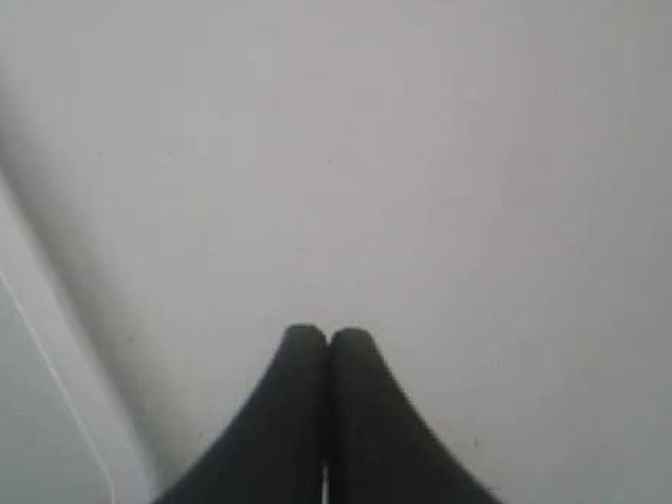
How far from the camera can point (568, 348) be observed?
1.143 feet

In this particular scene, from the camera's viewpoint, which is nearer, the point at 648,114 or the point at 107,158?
the point at 107,158

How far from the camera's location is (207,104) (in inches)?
13.50

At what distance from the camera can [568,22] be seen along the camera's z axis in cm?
40.1

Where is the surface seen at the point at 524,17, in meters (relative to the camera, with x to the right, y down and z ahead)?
(0.100, -0.125, 0.395)

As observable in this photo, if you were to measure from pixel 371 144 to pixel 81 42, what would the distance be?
0.141 m

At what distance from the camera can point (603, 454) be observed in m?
0.338

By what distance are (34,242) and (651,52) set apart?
0.327 meters

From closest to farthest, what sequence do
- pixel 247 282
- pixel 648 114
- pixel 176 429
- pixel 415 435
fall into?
pixel 415 435, pixel 176 429, pixel 247 282, pixel 648 114

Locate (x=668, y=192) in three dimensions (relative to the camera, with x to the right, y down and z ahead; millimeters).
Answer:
(167, -30, 384)

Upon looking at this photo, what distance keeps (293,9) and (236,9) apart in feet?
0.092

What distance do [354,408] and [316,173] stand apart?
258 mm

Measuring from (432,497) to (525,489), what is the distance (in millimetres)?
271

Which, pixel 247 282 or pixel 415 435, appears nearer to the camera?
pixel 415 435

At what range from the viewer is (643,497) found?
0.337 meters

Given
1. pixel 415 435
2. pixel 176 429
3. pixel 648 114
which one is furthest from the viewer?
pixel 648 114

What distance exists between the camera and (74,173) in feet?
1.053

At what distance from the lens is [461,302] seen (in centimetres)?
34.3

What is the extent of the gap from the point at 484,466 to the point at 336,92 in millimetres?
180

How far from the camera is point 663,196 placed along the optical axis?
0.382 m

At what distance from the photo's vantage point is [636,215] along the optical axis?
0.376m

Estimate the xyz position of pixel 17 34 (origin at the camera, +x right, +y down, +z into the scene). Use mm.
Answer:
(-143, -98, 333)
